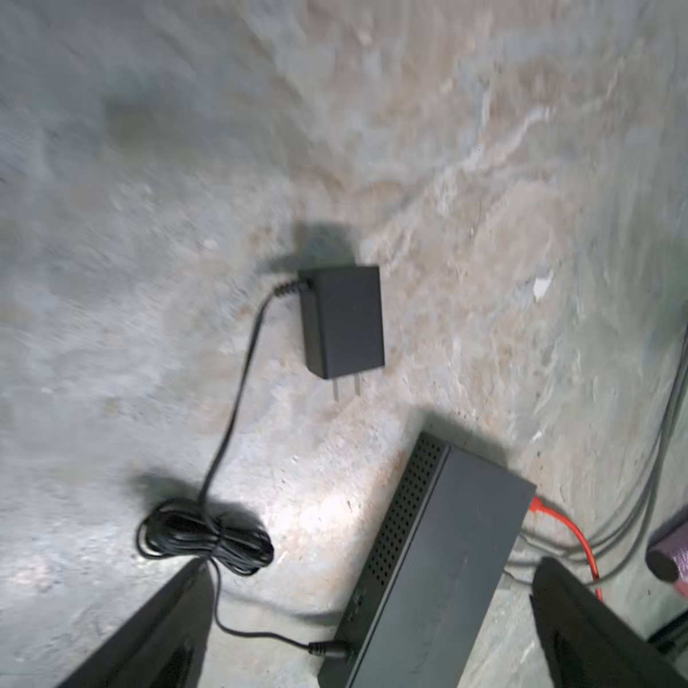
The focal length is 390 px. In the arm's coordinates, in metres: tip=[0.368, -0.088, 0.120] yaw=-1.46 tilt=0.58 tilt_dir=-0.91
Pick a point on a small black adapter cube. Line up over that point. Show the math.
Small black adapter cube: at (340, 302)
Going straight down, the gripper lands at: (252, 424)
Gap right in the picture ≈ 0.036 m
Gap up in the picture ≈ 0.056 m
Picture right, in the arm's axes = (cos(yaw), sin(yaw)) = (cos(-1.46), sin(-1.46)) = (0.111, -0.994)
Picture up, in the arm's axes = (-sin(yaw), cos(yaw)) = (0.994, 0.111)
Move = gap right × picture right + gap up × picture up = 0.036 × (0.111, -0.994) + 0.056 × (0.994, 0.111) = (0.060, -0.030) m
New position = tip + move = (0.368, -0.088) + (0.060, -0.030) = (0.428, -0.118) m
Length of the move = √(0.060² + (-0.030)²) = 0.067 m
Already lined up (within 0.02 m)? 0.067 ≥ 0.02, so no
